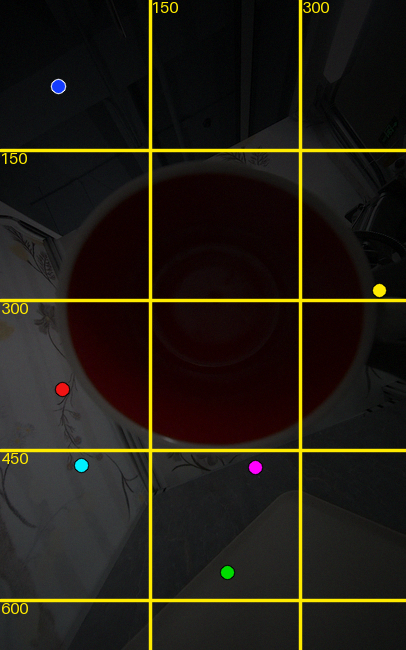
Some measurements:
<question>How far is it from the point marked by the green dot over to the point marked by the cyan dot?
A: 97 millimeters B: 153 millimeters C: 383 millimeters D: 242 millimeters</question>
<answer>C</answer>
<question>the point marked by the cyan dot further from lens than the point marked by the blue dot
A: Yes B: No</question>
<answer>B</answer>
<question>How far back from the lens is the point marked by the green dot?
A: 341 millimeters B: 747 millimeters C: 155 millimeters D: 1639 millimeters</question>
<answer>A</answer>
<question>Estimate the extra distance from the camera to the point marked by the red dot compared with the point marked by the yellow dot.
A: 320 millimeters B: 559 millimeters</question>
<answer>B</answer>
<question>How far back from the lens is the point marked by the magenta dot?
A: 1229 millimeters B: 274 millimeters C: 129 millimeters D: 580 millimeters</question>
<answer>D</answer>
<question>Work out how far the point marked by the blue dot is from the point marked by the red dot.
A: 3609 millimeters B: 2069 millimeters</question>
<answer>B</answer>
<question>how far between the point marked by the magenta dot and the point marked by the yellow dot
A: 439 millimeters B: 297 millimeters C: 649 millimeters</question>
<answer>C</answer>
